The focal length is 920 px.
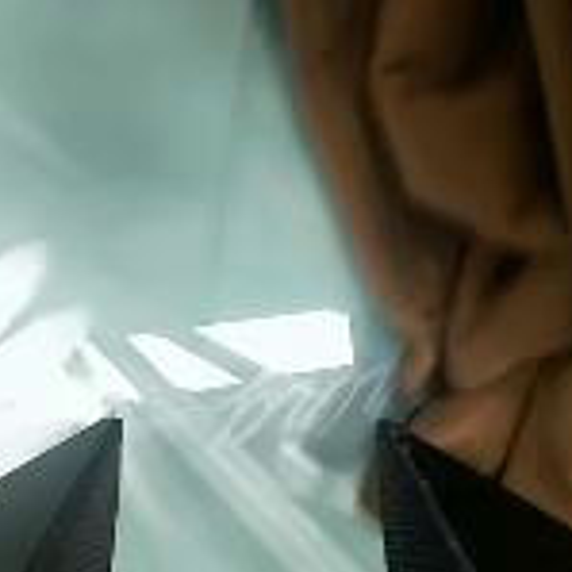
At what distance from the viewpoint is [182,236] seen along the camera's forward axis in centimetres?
20.3

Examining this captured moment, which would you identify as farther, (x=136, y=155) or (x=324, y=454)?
(x=324, y=454)

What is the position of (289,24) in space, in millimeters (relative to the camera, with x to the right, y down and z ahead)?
(1, -55, 194)

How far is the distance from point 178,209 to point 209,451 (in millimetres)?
70

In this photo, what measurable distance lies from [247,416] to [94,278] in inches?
2.59

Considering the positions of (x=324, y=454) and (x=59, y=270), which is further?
(x=324, y=454)

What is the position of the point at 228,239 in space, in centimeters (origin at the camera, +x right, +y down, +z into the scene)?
(-1.3, -1.1, 21.1)

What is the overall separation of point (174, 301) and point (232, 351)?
0.96 inches

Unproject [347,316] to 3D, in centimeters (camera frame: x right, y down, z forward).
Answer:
(1.6, 0.8, 24.6)

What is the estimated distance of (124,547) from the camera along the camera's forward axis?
23.4cm

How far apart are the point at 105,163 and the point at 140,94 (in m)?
0.015

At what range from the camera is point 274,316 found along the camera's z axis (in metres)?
0.230

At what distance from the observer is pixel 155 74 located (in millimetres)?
183

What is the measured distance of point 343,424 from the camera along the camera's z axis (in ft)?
0.870

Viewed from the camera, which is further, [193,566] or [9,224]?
[193,566]

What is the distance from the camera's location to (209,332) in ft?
0.719

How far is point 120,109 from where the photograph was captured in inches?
7.16

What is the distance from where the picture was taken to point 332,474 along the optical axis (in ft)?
0.892

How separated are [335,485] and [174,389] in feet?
0.255

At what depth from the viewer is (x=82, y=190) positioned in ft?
0.602

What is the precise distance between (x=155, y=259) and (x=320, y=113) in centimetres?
5.0
